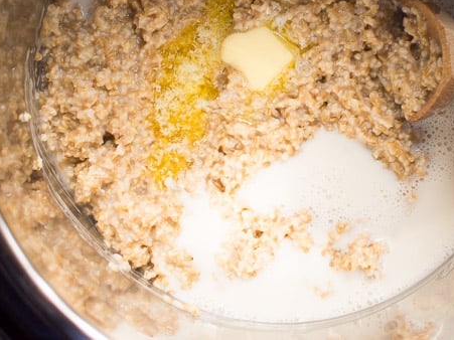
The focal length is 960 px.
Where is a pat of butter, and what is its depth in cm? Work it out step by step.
Location: (257, 55)
Edges: (220, 45), (289, 63)
Apparent size = √((289 - 220)² + (63 - 45)²) = 71 px
True size ≈ 3.1 cm
Distance = focal length × true size / apparent size = 960 × 3.1 / 71 = 41.9 cm
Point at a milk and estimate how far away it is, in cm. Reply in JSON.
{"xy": [332, 161], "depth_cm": 42.3}
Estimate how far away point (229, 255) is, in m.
0.42
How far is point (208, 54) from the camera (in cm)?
42.5
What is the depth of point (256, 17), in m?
0.42
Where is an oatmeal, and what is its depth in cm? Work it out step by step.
Location: (203, 108)
Edges: (49, 150), (412, 20)
Apparent size = √((412 - 49)² + (150 - 20)²) = 386 px
True size ≈ 16.7 cm
Distance = focal length × true size / apparent size = 960 × 16.7 / 386 = 41.5 cm
